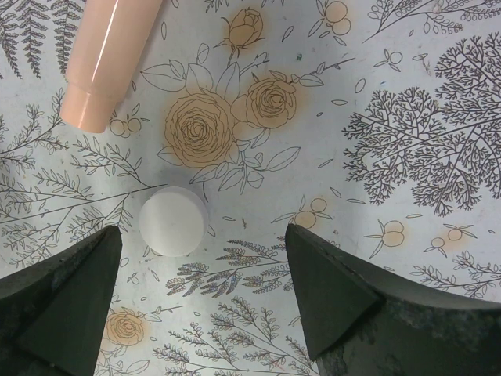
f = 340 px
Depth estimate for the bottle at column 117, row 19, please. Measure in mm.

roughly 154 mm

Set the gripper width for the cap at column 87, row 109: how wide is it in mm?

roughly 24 mm

If you measured straight from the bottle at column 117, row 19 to the cap at column 87, row 109 with a ruler, what would you get in mm?

roughly 45 mm

